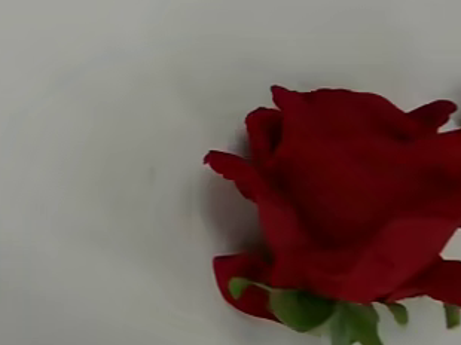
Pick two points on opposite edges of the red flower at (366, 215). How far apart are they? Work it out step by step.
Actual size ≈ 5.5 cm
Opposite edges: (359, 92), (372, 301)
Size in the image = √((372 − 359)² + (301 − 92)²) = 209 px
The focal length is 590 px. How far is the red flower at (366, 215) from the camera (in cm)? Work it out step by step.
Depth = focal length × actual size / size in the image = 590 × 5.5 / 209 = 15.5 cm
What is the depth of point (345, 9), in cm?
20.1
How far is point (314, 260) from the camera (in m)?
0.15
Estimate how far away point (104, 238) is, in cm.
19.1
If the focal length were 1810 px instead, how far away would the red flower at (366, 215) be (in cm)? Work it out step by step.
Depth = focal length × actual size / size in the image = 1810 × 5.5 / 209 = 47.6 cm
